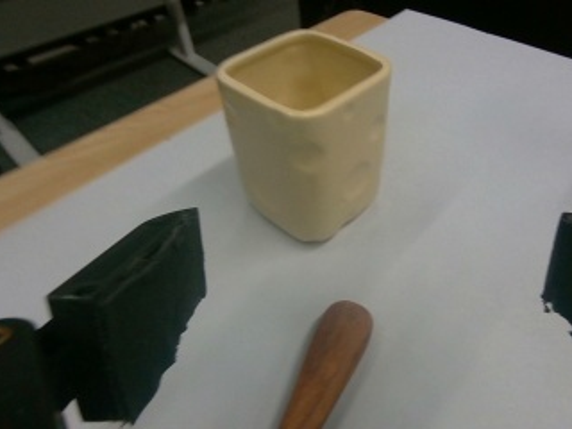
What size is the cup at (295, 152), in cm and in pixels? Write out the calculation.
Real size ≈ 13.6 cm
Opposite edges: (288, 233), (307, 30)
Size in pixels = √((307 − 288)² + (233 − 30)²) = 204 px
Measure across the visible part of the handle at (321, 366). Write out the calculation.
Real size ≈ 2.5 cm
Opposite edges: (304, 359), (348, 377)
Size in pixels = √((348 − 304)² + (377 − 359)²) = 48 px
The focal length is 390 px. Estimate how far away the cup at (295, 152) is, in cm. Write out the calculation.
Depth = focal length × real size ÷ size in pixels = 390 × 13.6 ÷ 204 = 26.0 cm
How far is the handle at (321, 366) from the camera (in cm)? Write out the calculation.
Depth = focal length × real size ÷ size in pixels = 390 × 2.5 ÷ 48 = 20.3 cm
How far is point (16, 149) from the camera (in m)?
1.241
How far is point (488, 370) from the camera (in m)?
0.220
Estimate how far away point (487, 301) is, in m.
0.250
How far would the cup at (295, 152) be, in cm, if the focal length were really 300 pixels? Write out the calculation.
Depth = focal length × real size ÷ size in pixels = 300 × 13.6 ÷ 204 = 20.0 cm
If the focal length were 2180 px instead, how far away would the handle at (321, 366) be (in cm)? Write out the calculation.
Depth = focal length × real size ÷ size in pixels = 2180 × 2.5 ÷ 48 = 113.5 cm
